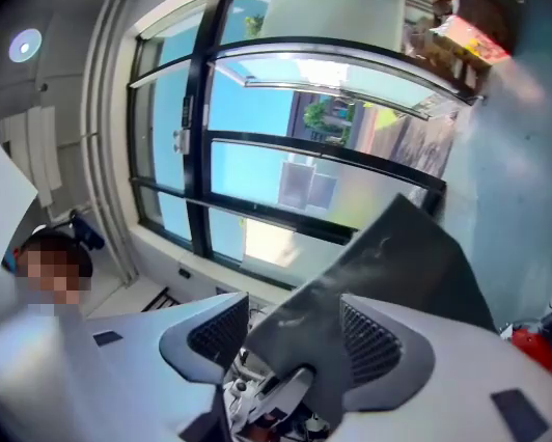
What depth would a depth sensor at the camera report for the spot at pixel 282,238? 1.66 m
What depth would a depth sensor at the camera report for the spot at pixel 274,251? 1.78 m
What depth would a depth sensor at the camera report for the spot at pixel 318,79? 1.18 m
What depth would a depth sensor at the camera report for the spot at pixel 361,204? 1.22 m
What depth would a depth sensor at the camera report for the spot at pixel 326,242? 1.50 m
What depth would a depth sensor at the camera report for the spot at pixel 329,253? 1.55 m
